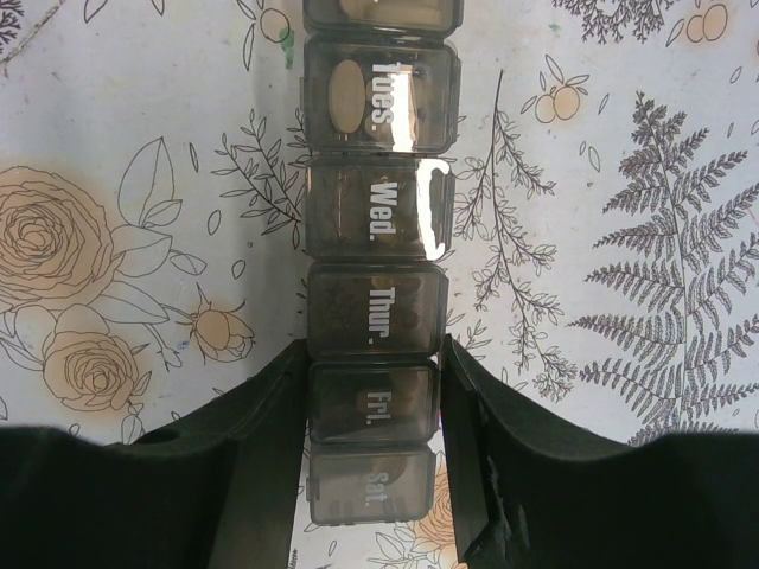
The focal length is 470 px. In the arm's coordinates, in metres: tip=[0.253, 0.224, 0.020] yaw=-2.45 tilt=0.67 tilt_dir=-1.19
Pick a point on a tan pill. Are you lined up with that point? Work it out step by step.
Tan pill: pixel (346, 82)
Where the gripper would land if lowered straight down: (375, 349)
Error right in the picture ≈ -0.012 m
Error up in the picture ≈ 0.077 m
Picture right, in the arm's axes = (cos(yaw), sin(yaw)) = (cos(-2.45), sin(-2.45)) = (-0.770, -0.638)
Picture up, in the arm's axes = (-sin(yaw), cos(yaw)) = (0.638, -0.770)
Move = error right · picture right + error up · picture up = -0.012 · (-0.770, -0.638) + 0.077 · (0.638, -0.770) = (0.058, -0.052) m
New position = tip + move = (0.253, 0.224) + (0.058, -0.052) = (0.311, 0.172) m
Length of the move = √(0.058² + (-0.052)²) = 0.078 m
Lined up (within 0.02 m)? 0.078 ≥ 0.02, so no
